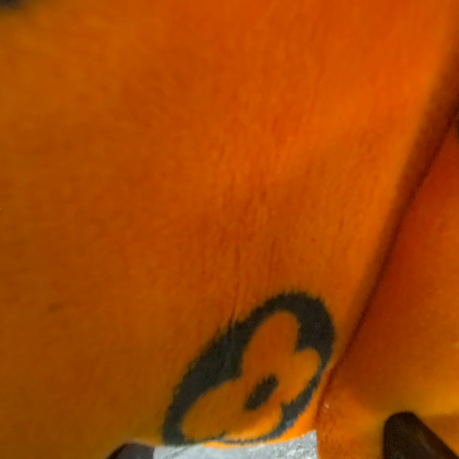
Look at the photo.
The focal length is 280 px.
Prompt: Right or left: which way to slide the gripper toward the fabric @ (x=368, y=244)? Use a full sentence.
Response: Measured against the claw, the fabric @ (x=368, y=244) lies right.

